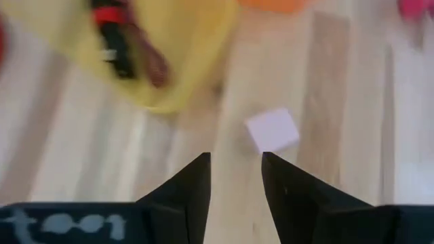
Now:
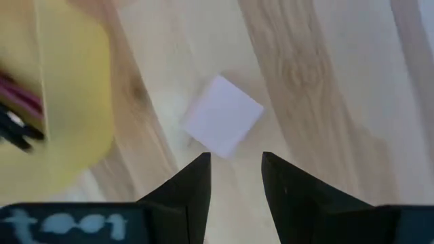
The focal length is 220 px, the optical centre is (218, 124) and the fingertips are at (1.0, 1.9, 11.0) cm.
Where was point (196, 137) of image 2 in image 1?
[254, 134]
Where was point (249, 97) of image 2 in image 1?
[294, 125]
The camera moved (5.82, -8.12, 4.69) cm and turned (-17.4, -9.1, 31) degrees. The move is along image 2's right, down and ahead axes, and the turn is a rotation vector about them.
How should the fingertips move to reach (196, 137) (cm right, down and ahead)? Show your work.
Same point in image 1: (254, 134)
Lens distortion: small
Without the rotation = (254, 134) rotated by (17.4, 9.1, -31) degrees = (273, 36)
Shift in y = 36 - 137 = -101 px
Pixels from centre = 36 - 124 = -88 px
Depth = (focal length * move down - pixels from centre * move ahead) / shift = (220 * (-8.12) - (-88) * 4.69) / (-101) = (-1786.4 - (-412.72)) / (-101) = -1373.68 / (-101) = 13.6 cm
Right of the camera = (x - centre x) * depth / focal length = (196 - 218) * 13.6 / 220 = -1.4 cm
Down from the camera = (y - centre y) * depth / focal length = (137 - 124) * 13.6 / 220 = 0.8 cm
Offset = (right, down, depth) - fingertips = (-1.4, 0.8, 13.6) - (1.0, 1.9, 11.0) = (-2.4, -1.1, 2.6) cm
Between the fingers? no
